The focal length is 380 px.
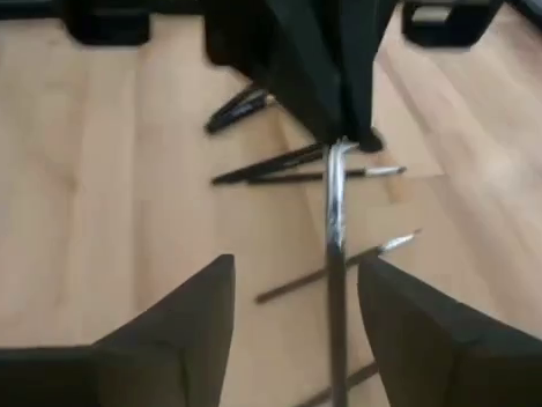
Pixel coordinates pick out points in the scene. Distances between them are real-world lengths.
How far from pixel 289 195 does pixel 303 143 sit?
64 mm

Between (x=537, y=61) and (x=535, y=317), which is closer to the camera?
(x=535, y=317)

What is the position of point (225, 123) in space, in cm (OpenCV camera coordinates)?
(-4.3, -7.6, 35.6)

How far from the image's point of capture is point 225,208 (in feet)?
0.982

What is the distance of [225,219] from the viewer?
0.962 feet

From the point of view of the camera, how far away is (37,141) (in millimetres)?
327

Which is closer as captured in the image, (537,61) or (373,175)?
(373,175)

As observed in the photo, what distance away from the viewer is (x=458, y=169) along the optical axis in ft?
1.125

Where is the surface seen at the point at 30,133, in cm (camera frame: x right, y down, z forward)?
(-21.7, -6.3, 33.2)

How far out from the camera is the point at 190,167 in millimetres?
322

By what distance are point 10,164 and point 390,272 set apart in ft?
1.097

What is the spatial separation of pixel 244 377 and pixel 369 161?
212mm

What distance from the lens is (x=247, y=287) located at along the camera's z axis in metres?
0.261

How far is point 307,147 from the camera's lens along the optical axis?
13.56 inches

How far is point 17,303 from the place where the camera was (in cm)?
24.2

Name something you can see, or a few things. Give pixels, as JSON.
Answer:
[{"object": "silver ferrule", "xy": [335, 216]}]

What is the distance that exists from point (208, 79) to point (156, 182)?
145 mm

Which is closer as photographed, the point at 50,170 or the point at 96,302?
the point at 96,302
